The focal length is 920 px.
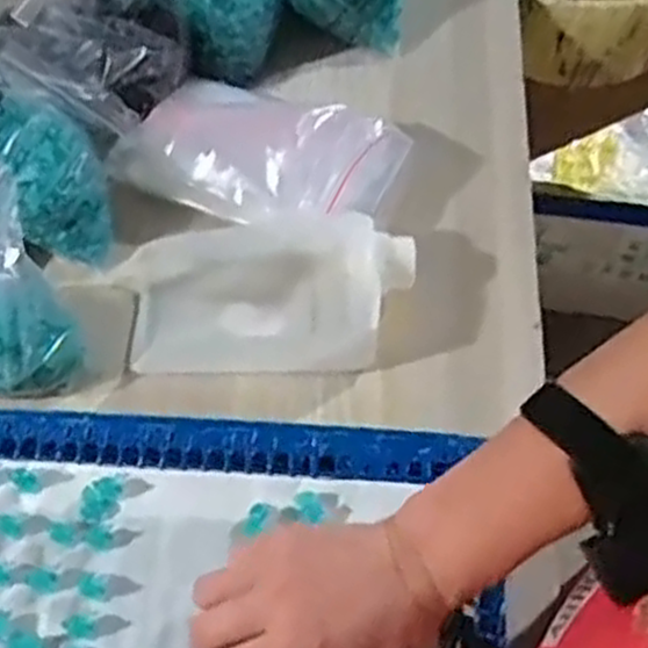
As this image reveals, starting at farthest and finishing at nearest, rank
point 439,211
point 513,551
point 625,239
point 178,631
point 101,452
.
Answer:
point 625,239 > point 439,211 > point 101,452 > point 178,631 > point 513,551

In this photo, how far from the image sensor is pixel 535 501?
427 mm

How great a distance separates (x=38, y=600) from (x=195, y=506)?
0.102 metres

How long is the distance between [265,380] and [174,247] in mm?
131

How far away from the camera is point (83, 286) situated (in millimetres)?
684

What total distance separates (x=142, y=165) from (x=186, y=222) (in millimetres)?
56

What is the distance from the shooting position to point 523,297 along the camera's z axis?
0.684 meters

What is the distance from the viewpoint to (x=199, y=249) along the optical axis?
68.0 cm

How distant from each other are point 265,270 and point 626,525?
32.6 cm

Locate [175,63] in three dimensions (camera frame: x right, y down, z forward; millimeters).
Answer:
(-117, -205, 719)

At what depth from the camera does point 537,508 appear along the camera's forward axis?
0.427 m

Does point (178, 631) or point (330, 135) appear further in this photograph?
point (330, 135)

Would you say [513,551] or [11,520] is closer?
[513,551]

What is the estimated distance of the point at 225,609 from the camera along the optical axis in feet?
1.441

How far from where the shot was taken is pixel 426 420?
0.630 meters

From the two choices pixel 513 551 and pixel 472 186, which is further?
pixel 472 186

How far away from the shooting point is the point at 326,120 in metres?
0.693

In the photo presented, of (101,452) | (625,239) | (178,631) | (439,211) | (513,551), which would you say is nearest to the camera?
(513,551)

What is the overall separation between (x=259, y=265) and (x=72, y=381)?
161mm

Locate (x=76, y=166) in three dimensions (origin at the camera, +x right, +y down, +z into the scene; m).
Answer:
(-0.178, -0.113, 0.647)

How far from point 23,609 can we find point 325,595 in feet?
0.596

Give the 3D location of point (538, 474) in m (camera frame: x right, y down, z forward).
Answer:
(0.095, 0.068, 0.425)

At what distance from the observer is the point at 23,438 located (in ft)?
1.776
